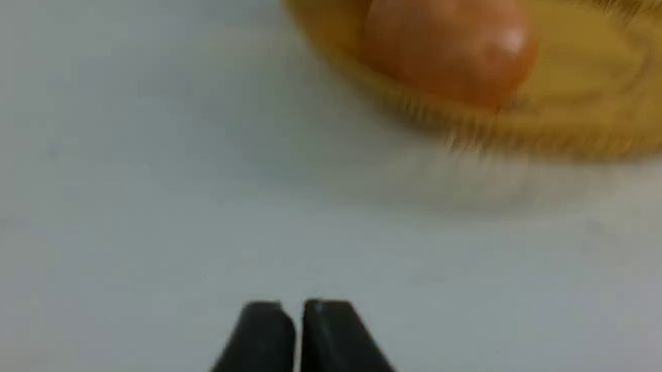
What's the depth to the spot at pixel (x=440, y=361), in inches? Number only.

12.1

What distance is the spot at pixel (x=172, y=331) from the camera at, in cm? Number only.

31.4

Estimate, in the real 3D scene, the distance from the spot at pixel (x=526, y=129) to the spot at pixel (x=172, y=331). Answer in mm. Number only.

154

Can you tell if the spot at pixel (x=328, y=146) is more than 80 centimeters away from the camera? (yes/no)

No.

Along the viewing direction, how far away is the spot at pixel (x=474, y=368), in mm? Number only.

306

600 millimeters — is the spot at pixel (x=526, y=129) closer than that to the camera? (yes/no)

Yes.

